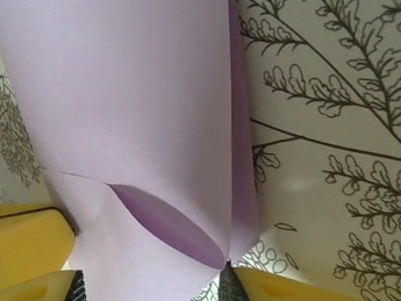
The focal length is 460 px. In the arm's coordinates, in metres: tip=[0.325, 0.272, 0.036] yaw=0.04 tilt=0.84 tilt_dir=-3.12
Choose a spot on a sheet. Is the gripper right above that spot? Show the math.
Sheet: at (110, 35)
Spot straight below the gripper: (220, 242)
Error right in the picture ≈ -0.034 m
Error up in the picture ≈ 0.043 m
Picture right, in the arm's axes = (cos(yaw), sin(yaw)) = (cos(0.04), sin(0.04)) = (0.999, 0.040)
Picture up, in the arm's axes = (-sin(yaw), cos(yaw)) = (-0.040, 0.999)
Move = error right × picture right + error up × picture up = -0.034 × (0.999, 0.040) + 0.043 × (-0.040, 0.999) = (-0.036, 0.042) m
New position = tip + move = (0.325, 0.272) + (-0.036, 0.042) = (0.289, 0.314) m
Distance to move = √((-0.036)² + 0.042²) = 0.055 m
Lined up (within 0.02 m)? 0.055 ≥ 0.02, so no
